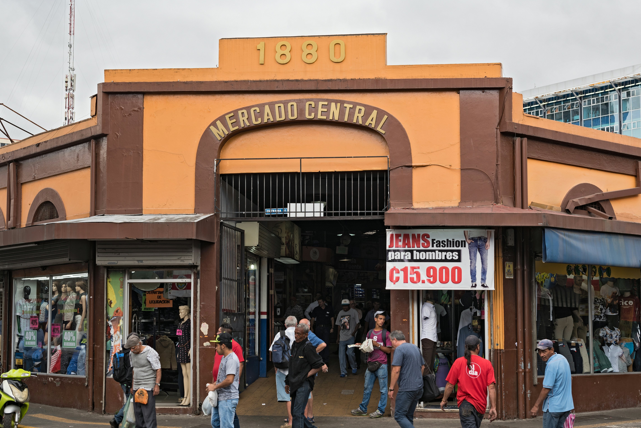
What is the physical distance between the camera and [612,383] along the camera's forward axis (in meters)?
16.3

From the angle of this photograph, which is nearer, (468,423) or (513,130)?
(468,423)

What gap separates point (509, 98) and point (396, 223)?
3.42m

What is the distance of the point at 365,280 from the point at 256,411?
36.5 ft

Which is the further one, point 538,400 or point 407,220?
point 407,220

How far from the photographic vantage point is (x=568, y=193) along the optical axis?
53.2 feet

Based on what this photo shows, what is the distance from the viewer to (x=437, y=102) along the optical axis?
50.0ft

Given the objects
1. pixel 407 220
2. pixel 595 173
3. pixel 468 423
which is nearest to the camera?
pixel 468 423

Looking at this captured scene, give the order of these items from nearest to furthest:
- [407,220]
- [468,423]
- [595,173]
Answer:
[468,423] → [407,220] → [595,173]

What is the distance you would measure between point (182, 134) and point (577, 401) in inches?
379

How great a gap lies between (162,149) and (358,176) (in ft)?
13.1

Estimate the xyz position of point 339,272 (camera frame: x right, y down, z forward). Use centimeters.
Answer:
(64, 196, 2614)

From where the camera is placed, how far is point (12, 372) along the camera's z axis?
499 inches

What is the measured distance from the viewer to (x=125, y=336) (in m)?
15.2

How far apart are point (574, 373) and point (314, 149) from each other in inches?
277

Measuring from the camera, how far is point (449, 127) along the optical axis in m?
15.2

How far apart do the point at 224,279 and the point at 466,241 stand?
4882 millimetres

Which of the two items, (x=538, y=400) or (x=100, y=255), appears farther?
(x=100, y=255)

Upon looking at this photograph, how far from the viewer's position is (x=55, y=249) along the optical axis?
1612 cm

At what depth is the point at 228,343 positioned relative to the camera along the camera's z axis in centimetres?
1074

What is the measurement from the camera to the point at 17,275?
59.6 ft

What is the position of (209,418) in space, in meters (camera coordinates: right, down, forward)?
(-2.12, 3.91, 14.74)

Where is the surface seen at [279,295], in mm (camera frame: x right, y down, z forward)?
(-1108, 2211, 21054)
